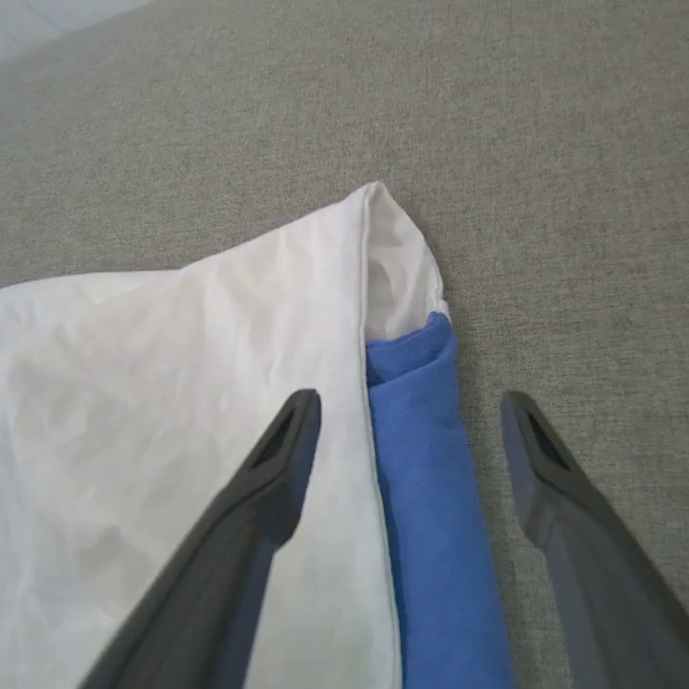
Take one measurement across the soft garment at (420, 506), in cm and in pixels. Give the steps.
Physical size ≈ 3.0 cm
Edge pixels: (386, 511), (478, 500)
Apparent size = √((478 - 386)² + (511 - 500)²) = 93 px
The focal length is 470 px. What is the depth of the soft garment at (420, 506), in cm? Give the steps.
Distance = focal length · physical size / apparent size = 470 · 3.0 / 93 = 15.2 cm
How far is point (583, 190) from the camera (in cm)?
18.5
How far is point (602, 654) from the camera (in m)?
0.058
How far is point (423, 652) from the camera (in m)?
0.143
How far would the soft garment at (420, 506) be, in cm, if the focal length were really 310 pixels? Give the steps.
Distance = focal length · physical size / apparent size = 310 · 3.0 / 93 = 10.0 cm
